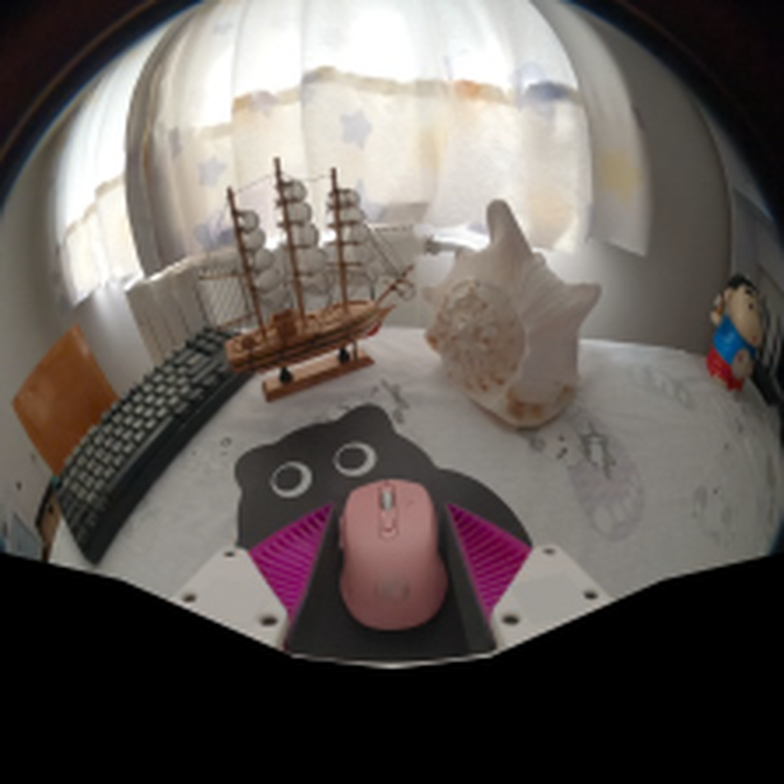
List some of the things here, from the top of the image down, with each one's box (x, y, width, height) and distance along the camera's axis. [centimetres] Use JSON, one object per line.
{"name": "wooden model sailing ship", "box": [224, 158, 189, 241], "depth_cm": 27.2}
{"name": "large white conch shell", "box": [424, 200, 178, 227], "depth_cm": 26.7}
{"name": "white radiator", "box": [126, 228, 301, 136], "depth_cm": 62.0}
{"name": "black cat-shaped mouse pad", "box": [234, 406, 298, 256], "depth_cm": 24.6}

